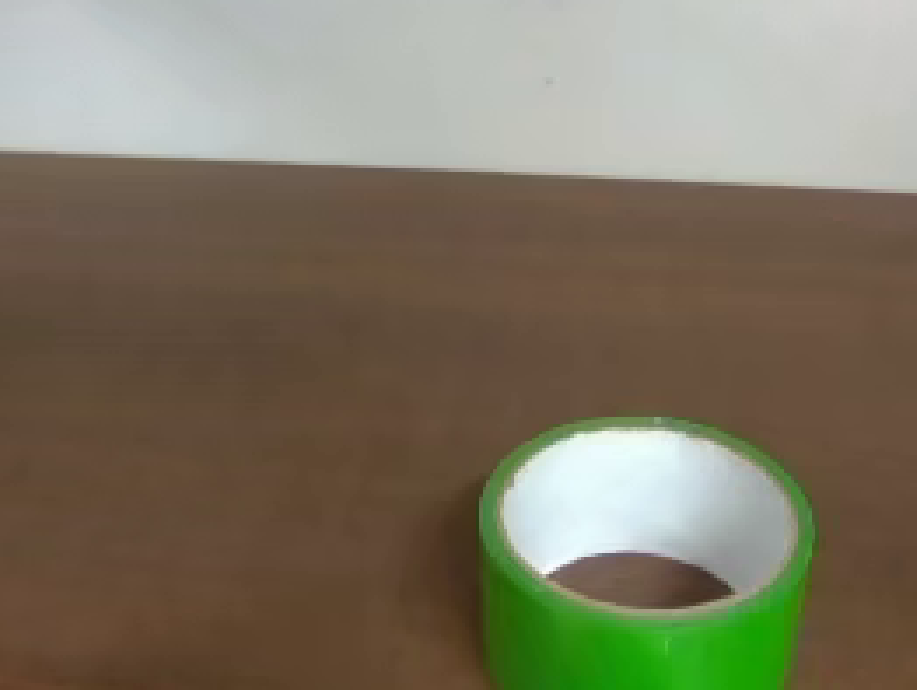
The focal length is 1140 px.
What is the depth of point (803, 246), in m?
0.548
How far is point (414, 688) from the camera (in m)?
0.319
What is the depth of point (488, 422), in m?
0.429
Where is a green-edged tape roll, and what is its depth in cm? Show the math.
Pixel: (649, 684)
Opposite edges: (484, 590), (803, 590)
Apparent span = 803 - 484 = 319 px
Actual span ≈ 8.0 cm
Depth = focal length × actual span / apparent span = 1140 × 8.0 / 319 = 28.6 cm
